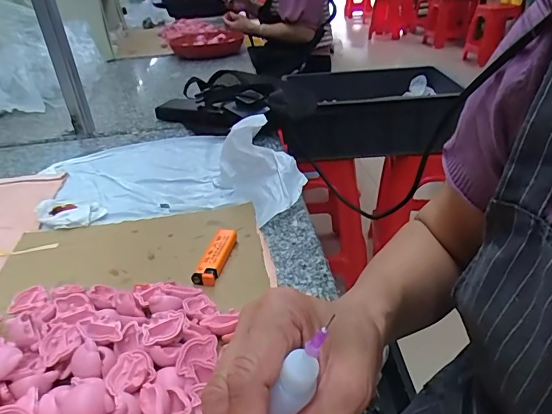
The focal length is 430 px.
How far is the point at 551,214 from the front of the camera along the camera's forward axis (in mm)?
230

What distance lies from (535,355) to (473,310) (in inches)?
2.35

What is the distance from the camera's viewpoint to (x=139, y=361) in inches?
12.28

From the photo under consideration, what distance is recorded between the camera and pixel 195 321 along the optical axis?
14.32 inches

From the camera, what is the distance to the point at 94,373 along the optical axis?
1.016 ft

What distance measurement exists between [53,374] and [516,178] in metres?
0.34

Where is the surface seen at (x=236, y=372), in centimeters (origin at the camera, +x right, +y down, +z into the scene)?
(-1.7, 7.3, 19.1)

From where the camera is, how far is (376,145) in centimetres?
129.5

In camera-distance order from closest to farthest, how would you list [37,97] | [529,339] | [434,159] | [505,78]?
[529,339], [505,78], [37,97], [434,159]

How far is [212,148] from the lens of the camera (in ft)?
2.45

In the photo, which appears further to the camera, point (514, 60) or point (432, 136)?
point (432, 136)

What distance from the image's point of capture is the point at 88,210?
1.791 ft

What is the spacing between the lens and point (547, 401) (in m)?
0.22

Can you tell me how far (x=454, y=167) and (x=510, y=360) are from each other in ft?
0.49

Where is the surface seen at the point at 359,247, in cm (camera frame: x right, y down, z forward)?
(29.5, 14.4, 153.9)

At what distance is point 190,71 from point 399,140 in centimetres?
67.0

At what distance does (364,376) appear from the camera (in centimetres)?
21.4

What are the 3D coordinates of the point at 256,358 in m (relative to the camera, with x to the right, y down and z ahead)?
(-0.009, 0.067, 0.193)

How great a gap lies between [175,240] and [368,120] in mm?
892

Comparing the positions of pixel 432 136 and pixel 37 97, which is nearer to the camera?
pixel 37 97

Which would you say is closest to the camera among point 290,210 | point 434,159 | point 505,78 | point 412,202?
point 505,78

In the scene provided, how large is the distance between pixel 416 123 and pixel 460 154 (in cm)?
100.7
